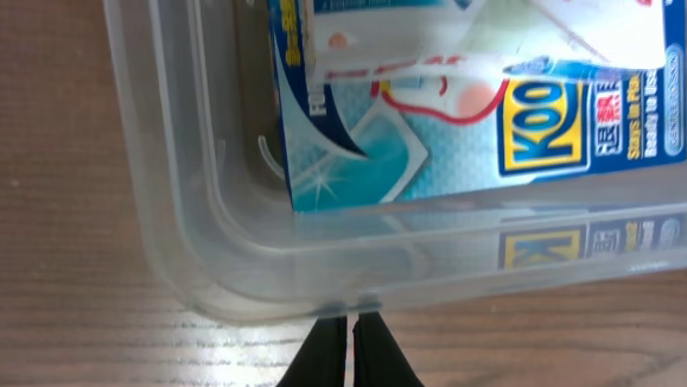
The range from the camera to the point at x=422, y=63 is 14 cm.
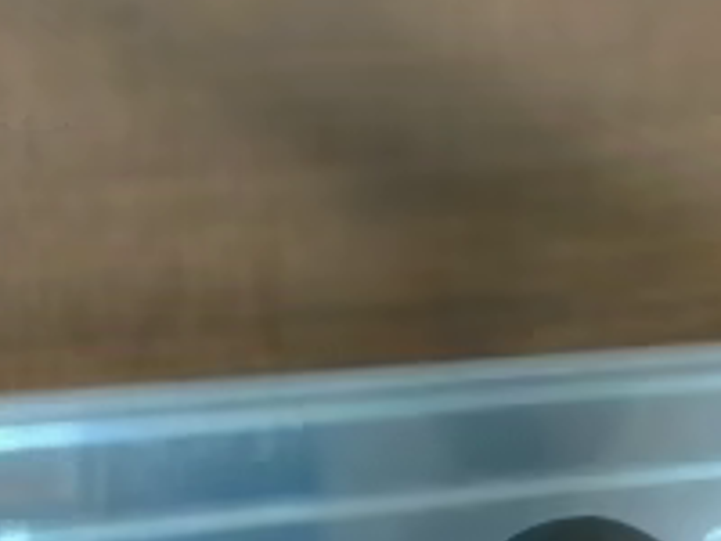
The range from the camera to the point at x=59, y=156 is 27 cm.
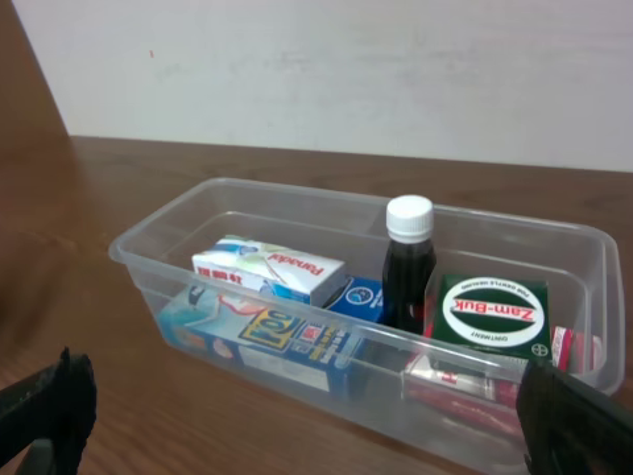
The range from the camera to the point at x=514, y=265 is 29 cm.
